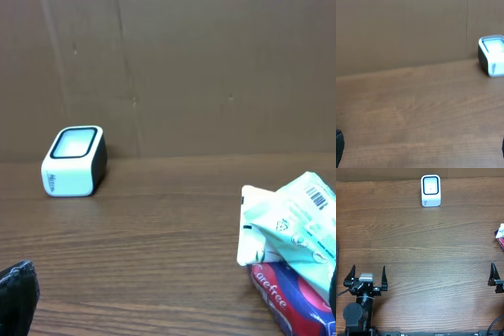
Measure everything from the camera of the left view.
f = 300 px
Depth of the barcode at (317, 198) from the viewer?
10.2 inches
How far does the barcode at (317, 198) sit to either side of the jaws?
Right: 4.6 inches
